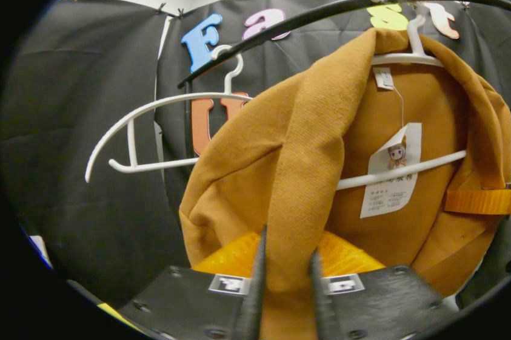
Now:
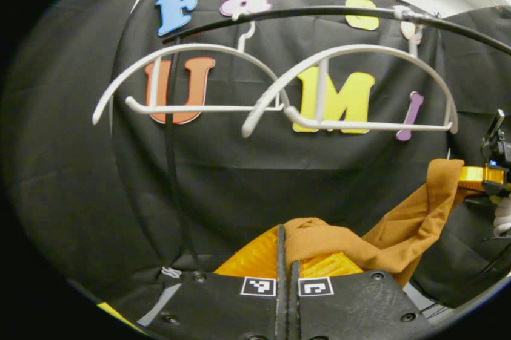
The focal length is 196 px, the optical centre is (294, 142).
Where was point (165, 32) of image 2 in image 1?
[195, 70]
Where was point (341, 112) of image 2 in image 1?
hidden
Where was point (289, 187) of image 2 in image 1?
hidden
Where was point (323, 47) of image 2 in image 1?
hidden
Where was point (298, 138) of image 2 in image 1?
hidden
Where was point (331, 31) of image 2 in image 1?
hidden
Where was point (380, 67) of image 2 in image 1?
hidden
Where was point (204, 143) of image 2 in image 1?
hidden
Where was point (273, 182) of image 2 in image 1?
hidden
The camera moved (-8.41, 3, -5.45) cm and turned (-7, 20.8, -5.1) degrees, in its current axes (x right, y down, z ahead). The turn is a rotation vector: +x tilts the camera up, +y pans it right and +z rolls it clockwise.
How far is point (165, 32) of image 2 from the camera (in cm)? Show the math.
In image 1: (195, 70)
Lens distortion: too large to triangulate
Estimated depth ≈ 51.7 cm
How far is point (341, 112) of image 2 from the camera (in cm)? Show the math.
In image 1: hidden, so can't triangulate
Estimated depth ≈ 73.2 cm
